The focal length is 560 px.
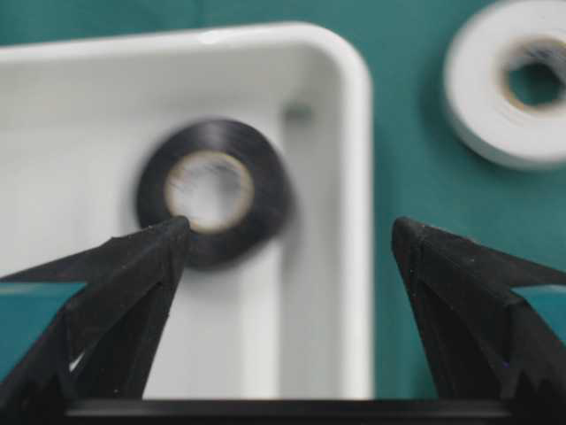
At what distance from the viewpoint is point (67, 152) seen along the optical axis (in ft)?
0.96

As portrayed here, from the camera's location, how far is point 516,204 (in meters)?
0.25

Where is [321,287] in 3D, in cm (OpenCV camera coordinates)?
(2.1, 3.6, 24.5)

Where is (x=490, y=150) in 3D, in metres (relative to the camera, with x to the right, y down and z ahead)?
(0.093, -0.023, 0.246)

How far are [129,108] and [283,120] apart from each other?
0.256ft

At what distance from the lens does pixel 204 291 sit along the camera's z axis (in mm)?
265

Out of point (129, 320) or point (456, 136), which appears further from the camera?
point (456, 136)

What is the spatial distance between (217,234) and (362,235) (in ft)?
0.22

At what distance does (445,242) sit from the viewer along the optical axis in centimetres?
13.7

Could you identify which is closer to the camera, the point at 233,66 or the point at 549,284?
the point at 549,284

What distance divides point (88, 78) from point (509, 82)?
0.647ft

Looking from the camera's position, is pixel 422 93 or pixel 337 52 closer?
pixel 337 52

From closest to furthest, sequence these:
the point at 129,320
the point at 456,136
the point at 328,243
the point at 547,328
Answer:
the point at 547,328 → the point at 129,320 → the point at 328,243 → the point at 456,136

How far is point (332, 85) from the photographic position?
0.808 feet

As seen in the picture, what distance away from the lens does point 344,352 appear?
0.21 meters

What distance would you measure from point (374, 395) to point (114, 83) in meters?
0.19

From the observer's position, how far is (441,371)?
0.13 metres

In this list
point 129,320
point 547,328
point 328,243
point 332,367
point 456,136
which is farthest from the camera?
point 456,136

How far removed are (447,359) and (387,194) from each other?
0.462ft

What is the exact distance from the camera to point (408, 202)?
10.32 inches

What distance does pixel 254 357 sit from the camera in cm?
25.5

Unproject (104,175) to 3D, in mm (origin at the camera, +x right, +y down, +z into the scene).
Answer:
(-84, -14, 286)

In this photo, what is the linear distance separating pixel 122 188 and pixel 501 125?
0.582 feet
